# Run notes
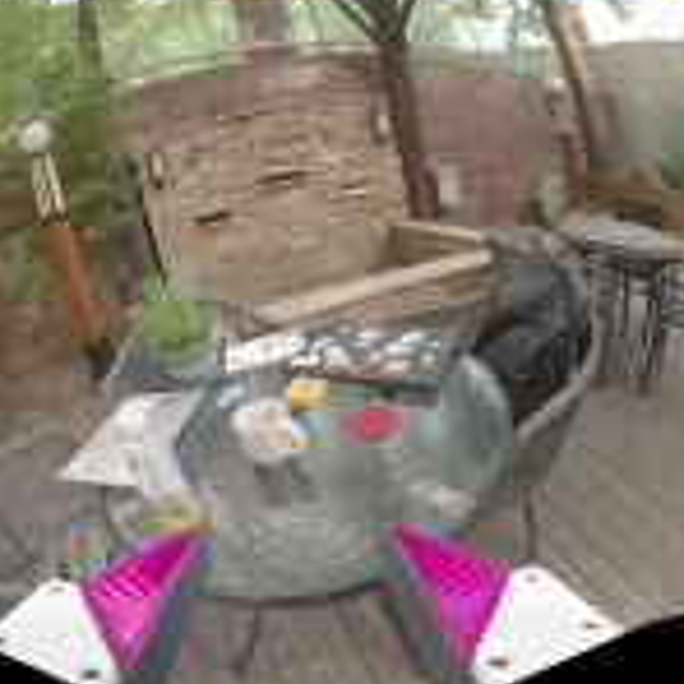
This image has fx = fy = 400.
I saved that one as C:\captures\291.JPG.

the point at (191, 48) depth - 9.4 ft.
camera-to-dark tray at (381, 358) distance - 2.8 ft.
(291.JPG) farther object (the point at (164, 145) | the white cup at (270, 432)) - The point at (164, 145).
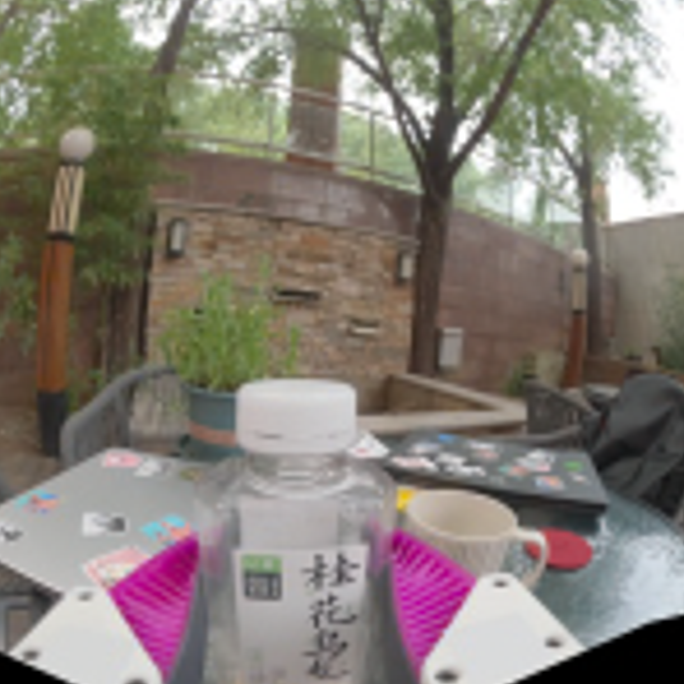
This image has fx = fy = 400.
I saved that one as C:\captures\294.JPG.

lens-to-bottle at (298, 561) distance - 0.3 ft.
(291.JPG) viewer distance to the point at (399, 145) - 12.4 ft.
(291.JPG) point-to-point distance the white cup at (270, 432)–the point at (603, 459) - 4.7 ft.
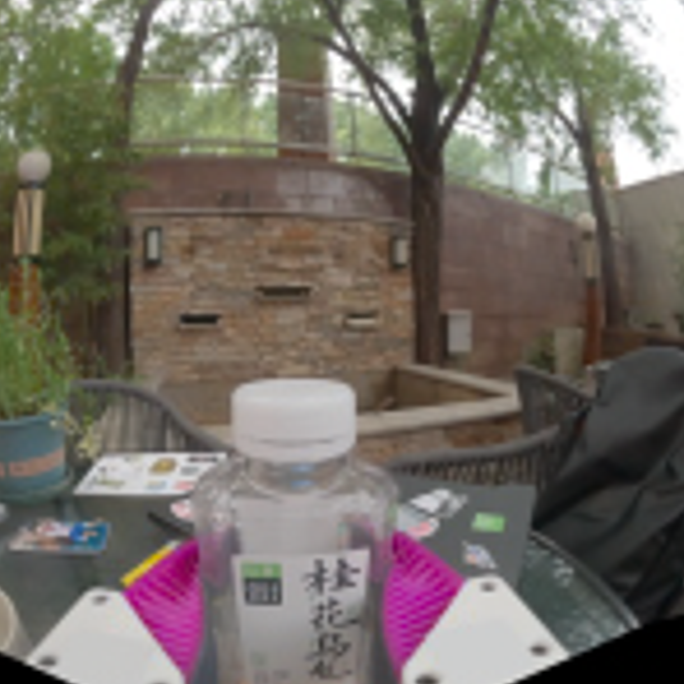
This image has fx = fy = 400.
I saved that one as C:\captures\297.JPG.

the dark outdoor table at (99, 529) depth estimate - 1.1 ft.
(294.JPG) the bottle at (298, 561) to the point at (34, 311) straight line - 8.7 ft.
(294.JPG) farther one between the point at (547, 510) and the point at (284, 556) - The point at (547, 510).
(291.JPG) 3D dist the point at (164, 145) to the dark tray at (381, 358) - 10.8 ft.
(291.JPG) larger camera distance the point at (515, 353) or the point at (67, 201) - The point at (67, 201).
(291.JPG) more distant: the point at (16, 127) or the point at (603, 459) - The point at (16, 127).
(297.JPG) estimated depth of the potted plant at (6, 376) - 1.3 ft.
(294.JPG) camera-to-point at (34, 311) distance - 6.4 ft.
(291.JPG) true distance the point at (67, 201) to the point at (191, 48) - 6.5 ft.
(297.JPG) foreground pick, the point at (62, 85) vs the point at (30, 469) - The point at (30, 469).
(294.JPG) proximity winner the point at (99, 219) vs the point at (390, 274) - The point at (99, 219).
